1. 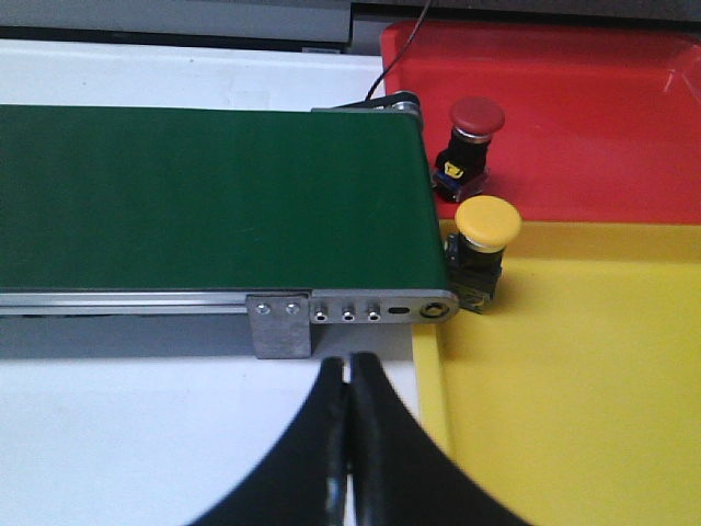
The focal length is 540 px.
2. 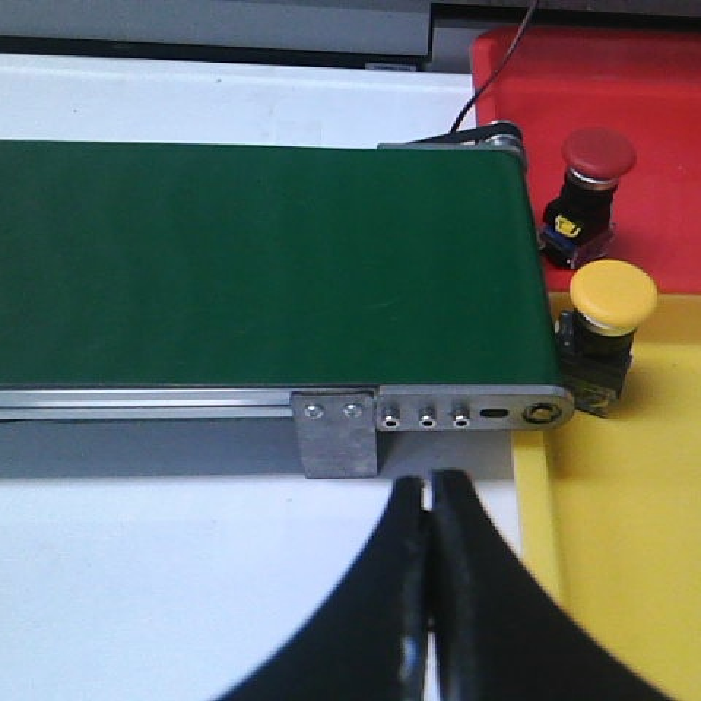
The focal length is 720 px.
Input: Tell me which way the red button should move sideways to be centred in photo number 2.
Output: left
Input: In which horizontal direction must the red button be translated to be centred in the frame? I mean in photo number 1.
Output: left
